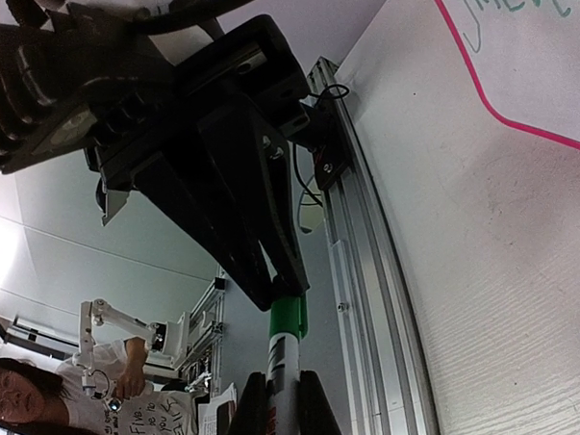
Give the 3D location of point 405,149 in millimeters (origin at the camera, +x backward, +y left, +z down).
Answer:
(-354, -130, -76)

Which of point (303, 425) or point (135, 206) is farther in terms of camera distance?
point (135, 206)

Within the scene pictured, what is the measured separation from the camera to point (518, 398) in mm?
159

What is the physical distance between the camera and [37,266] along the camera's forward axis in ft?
5.547

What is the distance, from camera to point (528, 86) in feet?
0.536

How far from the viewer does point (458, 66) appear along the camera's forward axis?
30.0 cm

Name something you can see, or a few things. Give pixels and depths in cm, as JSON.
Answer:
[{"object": "white barrel", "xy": [284, 358], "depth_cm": 9.7}, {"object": "person", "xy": [22, 394], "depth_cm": 54.4}]

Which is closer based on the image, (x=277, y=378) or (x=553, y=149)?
(x=277, y=378)

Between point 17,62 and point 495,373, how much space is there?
0.899ft

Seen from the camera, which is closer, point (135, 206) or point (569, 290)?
point (569, 290)

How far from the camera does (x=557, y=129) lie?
163mm

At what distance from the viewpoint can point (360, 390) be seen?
0.925 ft

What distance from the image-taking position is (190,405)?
85.8 cm

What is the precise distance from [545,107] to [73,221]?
175.9cm

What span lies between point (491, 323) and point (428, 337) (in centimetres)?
6.1

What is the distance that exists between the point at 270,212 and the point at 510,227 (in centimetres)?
19.3

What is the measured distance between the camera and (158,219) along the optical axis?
1419mm

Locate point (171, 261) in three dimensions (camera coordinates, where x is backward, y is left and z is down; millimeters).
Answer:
(-1656, 620, 230)
